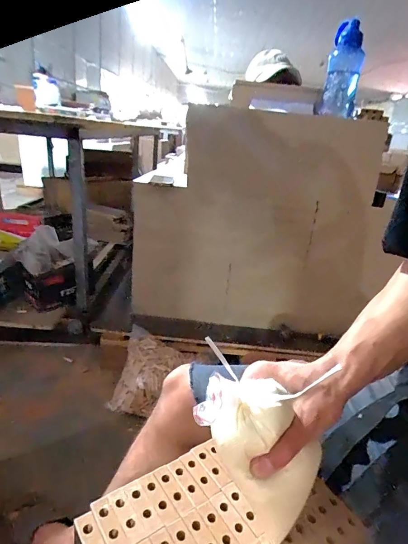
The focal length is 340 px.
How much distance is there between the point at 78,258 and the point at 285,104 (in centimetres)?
88.5

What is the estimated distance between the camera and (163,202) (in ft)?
3.480

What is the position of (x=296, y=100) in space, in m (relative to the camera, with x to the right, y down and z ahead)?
(0.286, -0.529, 1.044)

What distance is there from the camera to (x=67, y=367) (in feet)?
3.768

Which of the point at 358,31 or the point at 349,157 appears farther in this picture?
the point at 349,157

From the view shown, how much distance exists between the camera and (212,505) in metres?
0.311

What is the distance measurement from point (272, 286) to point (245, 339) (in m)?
0.218

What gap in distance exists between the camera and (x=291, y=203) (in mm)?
1083

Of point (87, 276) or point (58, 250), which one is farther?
point (87, 276)

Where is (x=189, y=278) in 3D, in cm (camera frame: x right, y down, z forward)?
(-5.1, 2.2, 121.7)

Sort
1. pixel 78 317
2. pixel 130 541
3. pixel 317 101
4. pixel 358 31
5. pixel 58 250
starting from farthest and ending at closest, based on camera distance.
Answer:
pixel 78 317
pixel 58 250
pixel 317 101
pixel 358 31
pixel 130 541

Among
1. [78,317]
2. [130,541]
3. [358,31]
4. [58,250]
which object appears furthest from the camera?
[78,317]

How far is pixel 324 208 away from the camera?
108.8 cm

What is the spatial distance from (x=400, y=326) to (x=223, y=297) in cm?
91.0

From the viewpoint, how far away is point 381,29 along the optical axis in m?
0.907

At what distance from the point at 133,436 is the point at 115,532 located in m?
0.739

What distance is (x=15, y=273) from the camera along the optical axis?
112.9cm

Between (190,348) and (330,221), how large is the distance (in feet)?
2.086

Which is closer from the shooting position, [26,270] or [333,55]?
[333,55]

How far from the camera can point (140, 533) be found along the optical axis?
0.283 meters

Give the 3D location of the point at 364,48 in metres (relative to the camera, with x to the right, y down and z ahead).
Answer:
(0.438, -0.608, 0.924)

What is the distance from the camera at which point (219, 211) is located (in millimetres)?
1097

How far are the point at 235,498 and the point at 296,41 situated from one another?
117.6 cm
